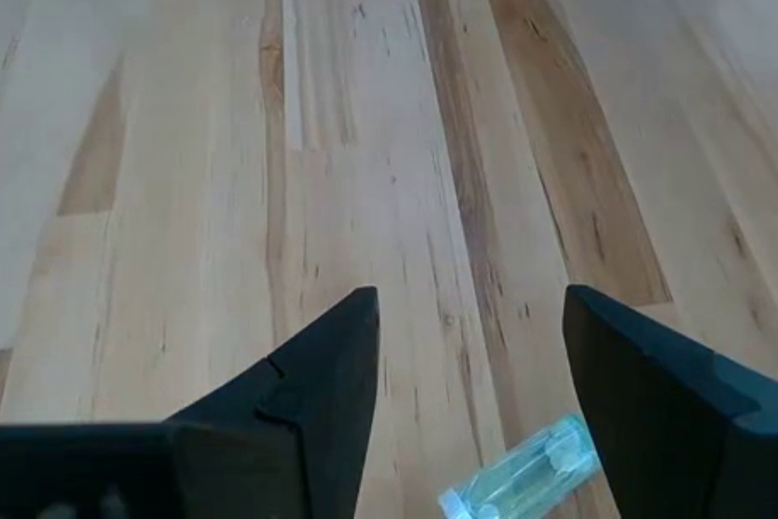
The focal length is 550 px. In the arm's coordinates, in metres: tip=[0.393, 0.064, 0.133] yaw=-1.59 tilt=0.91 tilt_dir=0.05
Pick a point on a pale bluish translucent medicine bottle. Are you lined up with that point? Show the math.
Pale bluish translucent medicine bottle: at (516, 487)
Spot straight below the gripper: (483, 431)
Gap right in the picture: about 0.011 m
Gap up in the picture: about -0.022 m
Picture right, in the arm's axes = (cos(yaw), sin(yaw)) = (cos(-1.59), sin(-1.59)) = (-0.019, -1.000)
Picture up, in the arm's axes = (-sin(yaw), cos(yaw)) = (1.000, -0.019)
Move = gap right * picture right + gap up * picture up = 0.011 * (-0.019, -1.000) + (-0.022) * (1.000, -0.019) = (-0.022, -0.011) m
Goal = tip + move = (0.393, 0.064) + (-0.022, -0.011) = (0.371, 0.053) m
Distance to move = sqrt((-0.022)^2 + (-0.011)^2) = 0.025 m
Lined up (within 0.02 m)? 0.025 >= 0.02, so no
